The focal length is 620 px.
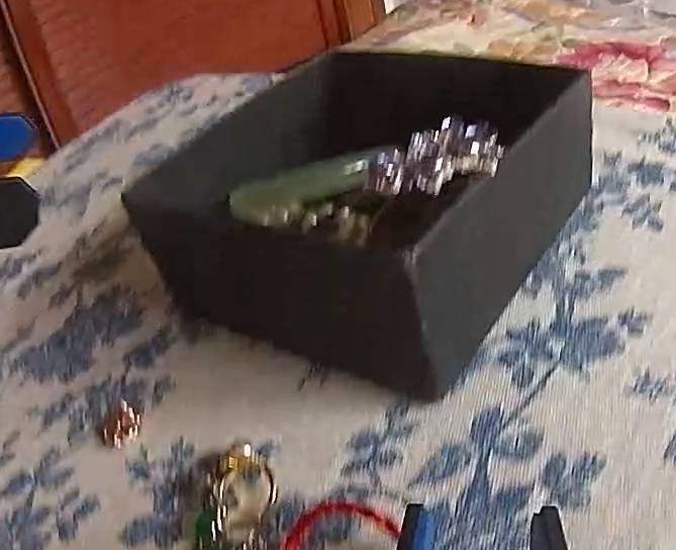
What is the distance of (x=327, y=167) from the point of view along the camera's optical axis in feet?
0.729

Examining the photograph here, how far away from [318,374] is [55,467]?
0.346 feet

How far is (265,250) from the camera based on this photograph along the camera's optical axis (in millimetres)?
181

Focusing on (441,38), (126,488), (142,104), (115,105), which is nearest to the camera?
(126,488)

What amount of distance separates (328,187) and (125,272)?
0.410 feet

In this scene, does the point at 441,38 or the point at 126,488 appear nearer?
the point at 126,488

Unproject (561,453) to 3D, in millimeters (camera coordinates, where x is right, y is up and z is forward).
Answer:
(60, -48, 156)

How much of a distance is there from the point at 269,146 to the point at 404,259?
142 millimetres

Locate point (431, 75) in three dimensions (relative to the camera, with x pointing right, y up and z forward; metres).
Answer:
(0.037, 0.086, 0.257)

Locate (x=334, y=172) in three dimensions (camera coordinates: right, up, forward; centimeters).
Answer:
(-0.2, 3.6, 22.0)

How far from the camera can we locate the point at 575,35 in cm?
117.9

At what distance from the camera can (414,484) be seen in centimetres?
16.1

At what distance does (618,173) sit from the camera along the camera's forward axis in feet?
0.831

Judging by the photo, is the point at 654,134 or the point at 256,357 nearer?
the point at 256,357

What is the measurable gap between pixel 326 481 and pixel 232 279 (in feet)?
0.241

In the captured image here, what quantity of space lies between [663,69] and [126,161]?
0.982 meters

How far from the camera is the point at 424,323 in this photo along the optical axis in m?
0.159

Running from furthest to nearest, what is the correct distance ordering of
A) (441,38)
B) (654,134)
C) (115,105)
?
(441,38) > (115,105) > (654,134)

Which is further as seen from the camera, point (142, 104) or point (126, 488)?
point (142, 104)

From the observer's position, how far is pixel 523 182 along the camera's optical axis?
0.186 meters

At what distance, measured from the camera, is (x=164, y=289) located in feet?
0.884

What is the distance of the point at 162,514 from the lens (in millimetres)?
176

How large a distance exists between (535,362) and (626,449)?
0.042m
